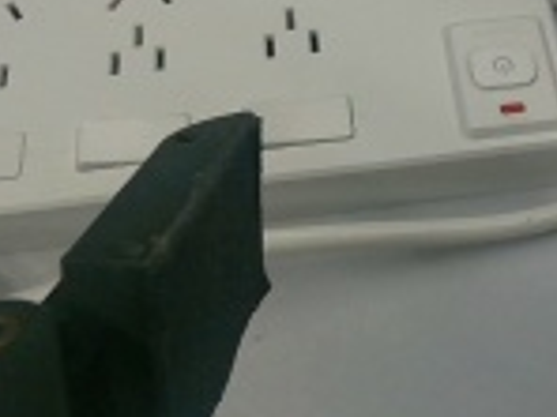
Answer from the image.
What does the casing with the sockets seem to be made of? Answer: It seems to be made of hard plastic.
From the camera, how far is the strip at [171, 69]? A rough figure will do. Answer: 237mm.
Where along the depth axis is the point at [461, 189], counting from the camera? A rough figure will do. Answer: 226mm.
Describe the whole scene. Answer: A white power strip with several sockets and a power button lies on a pale surface, with a white cable running alongside it. A dark gripper finger reaches in from the lower left and covers part of the strip. The picture is slightly blurry.
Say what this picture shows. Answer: The picture shows a dark gripper finger in front of a white power strip and a white cable on a light surface.
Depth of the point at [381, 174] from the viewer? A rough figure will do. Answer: 218mm.
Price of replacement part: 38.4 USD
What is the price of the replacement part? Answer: The replacement part costs 38.4 USD.
